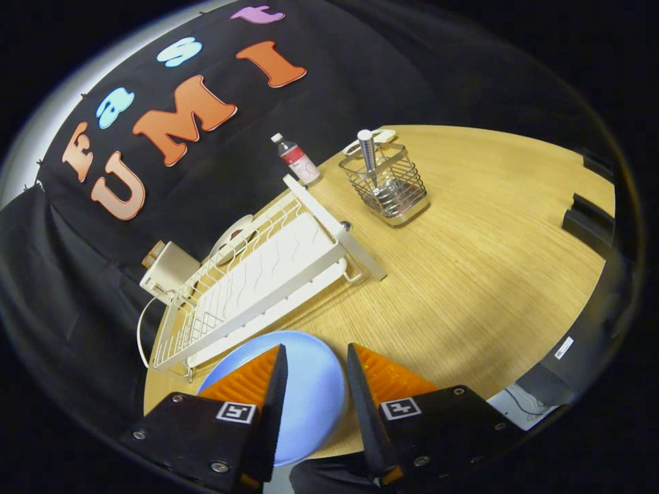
1. What's the camera's distance to the small bottle at (296, 159) in cm?
Depth: 53.5 cm.
2. What's the distance to the wooden table at (469, 274) from the camera position in cm?
18.5 cm.
3. Note to self: check how much farther the spot at pixel (387, 330) is from the camera than the spot at pixel (433, 355). Answer in cm.
Looks like 4.7 cm.
